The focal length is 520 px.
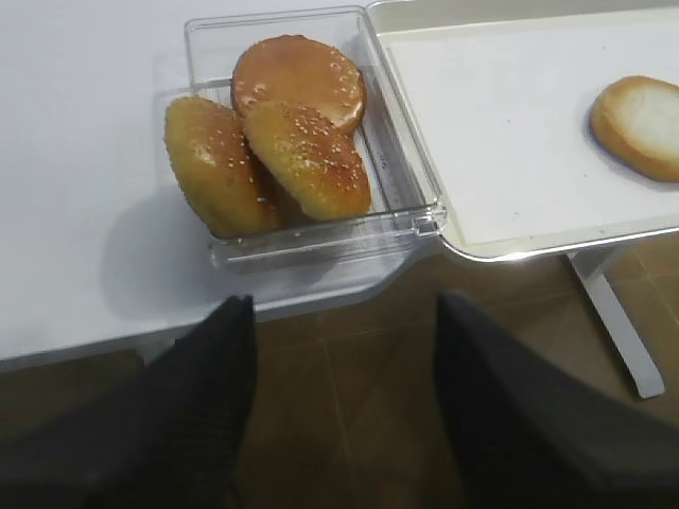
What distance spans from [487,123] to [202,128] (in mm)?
229

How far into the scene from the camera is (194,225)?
33.8cm

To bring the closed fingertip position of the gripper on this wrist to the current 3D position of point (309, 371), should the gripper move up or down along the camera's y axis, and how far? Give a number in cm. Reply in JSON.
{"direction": "down", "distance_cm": 27.3}

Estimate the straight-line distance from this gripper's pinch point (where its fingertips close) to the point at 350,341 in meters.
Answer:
1.054

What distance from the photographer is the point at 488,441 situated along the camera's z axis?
0.086 metres

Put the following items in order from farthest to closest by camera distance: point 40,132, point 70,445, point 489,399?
point 40,132 > point 489,399 > point 70,445

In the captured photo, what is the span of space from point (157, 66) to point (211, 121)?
0.176 metres

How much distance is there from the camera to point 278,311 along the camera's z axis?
31.8cm

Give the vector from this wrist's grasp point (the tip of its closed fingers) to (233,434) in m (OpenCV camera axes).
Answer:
(-0.022, 0.012, -0.020)

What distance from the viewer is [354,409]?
107.3 centimetres

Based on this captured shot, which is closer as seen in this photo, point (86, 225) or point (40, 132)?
point (86, 225)

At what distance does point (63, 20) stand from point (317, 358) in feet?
2.764

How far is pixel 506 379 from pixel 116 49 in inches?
17.31

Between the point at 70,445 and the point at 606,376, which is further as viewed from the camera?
the point at 606,376

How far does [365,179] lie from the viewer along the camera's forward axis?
0.977ft

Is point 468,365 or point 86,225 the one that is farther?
point 86,225

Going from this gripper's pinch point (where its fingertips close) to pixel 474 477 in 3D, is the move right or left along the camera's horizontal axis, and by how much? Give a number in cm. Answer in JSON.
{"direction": "right", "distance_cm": 2.3}

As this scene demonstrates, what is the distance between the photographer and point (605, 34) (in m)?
0.472

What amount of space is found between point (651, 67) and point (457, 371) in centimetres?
45.7

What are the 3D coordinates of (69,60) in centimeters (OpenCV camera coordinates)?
(-21.5, -13.5, 41.7)

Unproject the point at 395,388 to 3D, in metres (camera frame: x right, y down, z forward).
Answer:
(0.115, 0.334, 1.100)

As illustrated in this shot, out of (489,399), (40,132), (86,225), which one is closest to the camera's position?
(489,399)

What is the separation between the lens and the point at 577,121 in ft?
1.340

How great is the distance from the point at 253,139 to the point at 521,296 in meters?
1.081

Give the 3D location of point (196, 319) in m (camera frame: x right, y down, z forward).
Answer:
(-0.084, 0.052, 0.303)

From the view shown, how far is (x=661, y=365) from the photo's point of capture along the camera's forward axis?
114.3 cm

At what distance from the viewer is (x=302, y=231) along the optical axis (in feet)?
0.922
